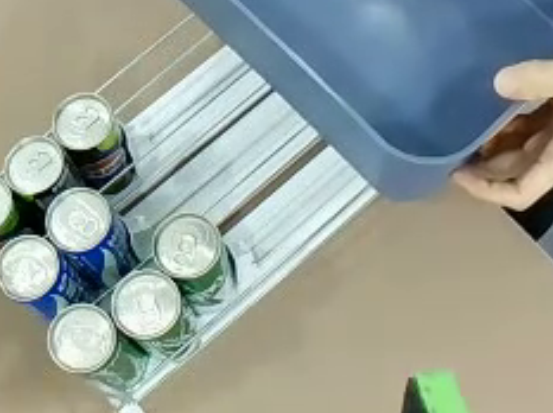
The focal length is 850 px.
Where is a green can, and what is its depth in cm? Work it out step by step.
Position in the image: (86, 345)
Opposite edges: (74, 374), (118, 330)
Size in pixels = sqrt((118 - 74)^2 + (374 - 330)^2) = 62 px
Real size: about 4.6 cm
Distance = focal length * real size / size in pixels = 850 * 4.6 / 62 = 63.1 cm
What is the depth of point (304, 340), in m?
0.72
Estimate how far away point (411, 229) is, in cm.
74.2
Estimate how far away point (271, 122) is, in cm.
79.9
